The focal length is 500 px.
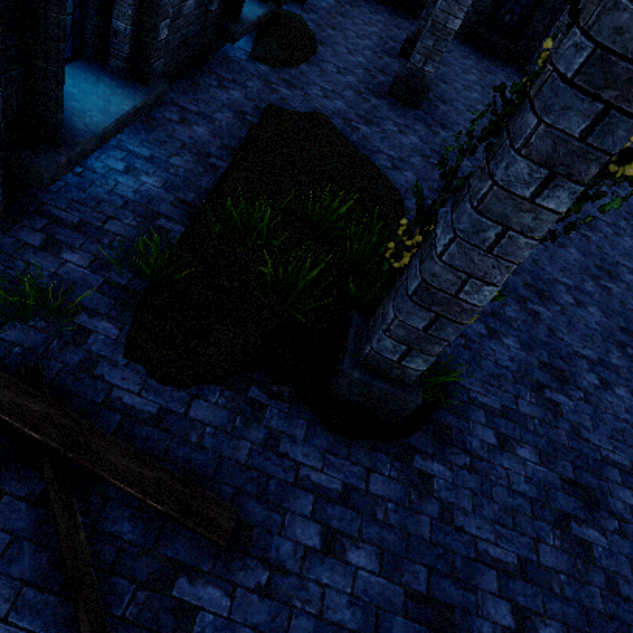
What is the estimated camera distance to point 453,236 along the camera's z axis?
3.12m

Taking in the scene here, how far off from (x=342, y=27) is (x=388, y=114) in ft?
14.7

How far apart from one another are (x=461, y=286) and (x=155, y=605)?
2.67 meters

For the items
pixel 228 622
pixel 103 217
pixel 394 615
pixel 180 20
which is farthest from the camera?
pixel 180 20

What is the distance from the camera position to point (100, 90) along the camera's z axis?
4962 millimetres

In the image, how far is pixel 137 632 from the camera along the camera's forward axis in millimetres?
2774

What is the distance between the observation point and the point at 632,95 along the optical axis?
240 cm

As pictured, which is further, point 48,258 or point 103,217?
point 103,217

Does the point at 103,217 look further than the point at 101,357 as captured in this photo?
Yes

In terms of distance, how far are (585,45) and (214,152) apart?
4.71m

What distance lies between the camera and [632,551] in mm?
4525

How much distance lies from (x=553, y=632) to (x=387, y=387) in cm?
206

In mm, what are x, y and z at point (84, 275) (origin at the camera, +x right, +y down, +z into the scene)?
(-2003, -362, 4185)

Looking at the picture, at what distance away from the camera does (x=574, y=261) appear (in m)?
8.02

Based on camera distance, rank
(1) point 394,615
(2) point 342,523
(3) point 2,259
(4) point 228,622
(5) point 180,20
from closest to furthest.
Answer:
(4) point 228,622, (1) point 394,615, (2) point 342,523, (3) point 2,259, (5) point 180,20

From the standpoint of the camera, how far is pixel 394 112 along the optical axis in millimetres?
9515

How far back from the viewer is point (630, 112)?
245cm

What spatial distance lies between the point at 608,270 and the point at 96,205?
7.77 m

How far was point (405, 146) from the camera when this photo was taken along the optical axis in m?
8.59

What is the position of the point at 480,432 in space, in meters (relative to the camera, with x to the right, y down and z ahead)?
(1.52, 1.07, 4.77)

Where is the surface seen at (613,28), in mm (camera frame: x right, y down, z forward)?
(1347, -1314, 2251)

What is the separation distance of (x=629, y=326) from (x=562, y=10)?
12691 millimetres

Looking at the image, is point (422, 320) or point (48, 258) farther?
point (48, 258)
